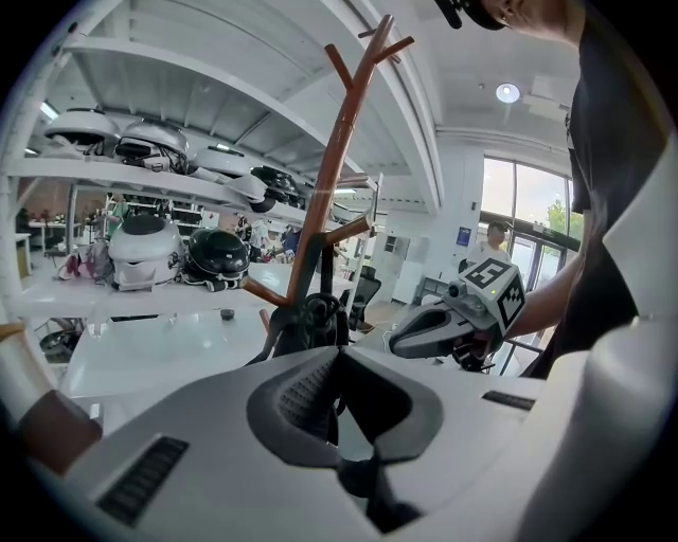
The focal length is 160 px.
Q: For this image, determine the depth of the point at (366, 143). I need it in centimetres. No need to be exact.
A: Somewhere near 202 centimetres.
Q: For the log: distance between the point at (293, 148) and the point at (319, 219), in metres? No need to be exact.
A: Just about 1.03 metres.
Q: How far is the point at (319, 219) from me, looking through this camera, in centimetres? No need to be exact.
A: It's about 23 centimetres away.
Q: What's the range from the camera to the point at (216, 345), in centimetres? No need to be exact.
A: 76 centimetres from the camera.
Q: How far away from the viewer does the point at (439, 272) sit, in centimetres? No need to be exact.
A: It's roughly 389 centimetres from the lens.
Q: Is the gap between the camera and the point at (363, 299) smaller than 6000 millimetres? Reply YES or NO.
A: YES.
